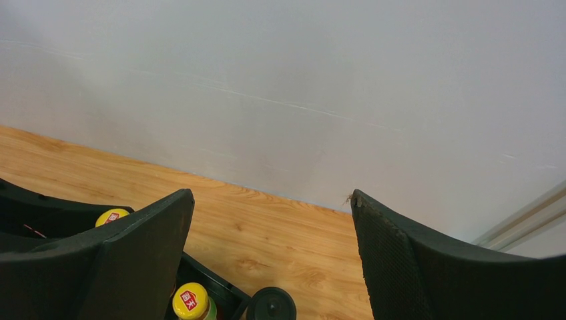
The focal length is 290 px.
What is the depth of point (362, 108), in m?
0.389
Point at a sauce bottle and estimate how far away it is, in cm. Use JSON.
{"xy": [193, 303], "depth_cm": 27.7}
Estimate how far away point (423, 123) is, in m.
0.385
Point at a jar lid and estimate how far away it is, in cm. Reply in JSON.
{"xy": [271, 303], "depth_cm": 35.5}
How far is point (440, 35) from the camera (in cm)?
29.9
